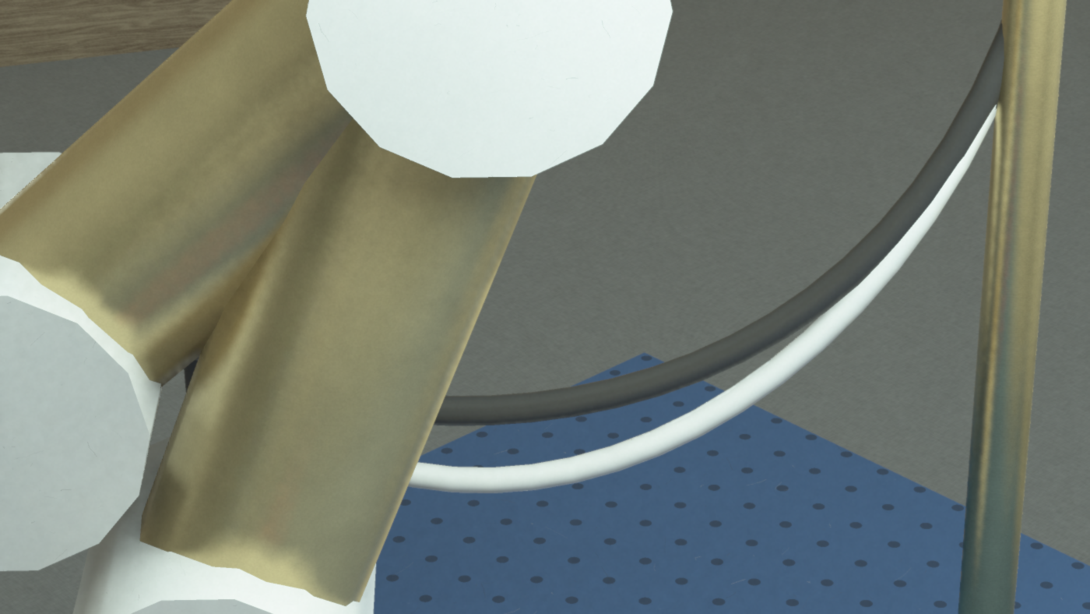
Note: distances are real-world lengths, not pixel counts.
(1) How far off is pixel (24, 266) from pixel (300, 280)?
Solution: About 0.099 meters, straight-line.
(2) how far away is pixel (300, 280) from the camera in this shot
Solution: Somewhere near 0.812 meters.
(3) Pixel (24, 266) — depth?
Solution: That's 0.841 meters.
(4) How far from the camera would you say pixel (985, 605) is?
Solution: Maybe 1.056 meters.
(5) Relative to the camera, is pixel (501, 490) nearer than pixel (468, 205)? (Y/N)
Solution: N.
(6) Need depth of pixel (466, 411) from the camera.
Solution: Close to 1.064 meters.
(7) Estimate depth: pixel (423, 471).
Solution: Approximately 1.084 meters.
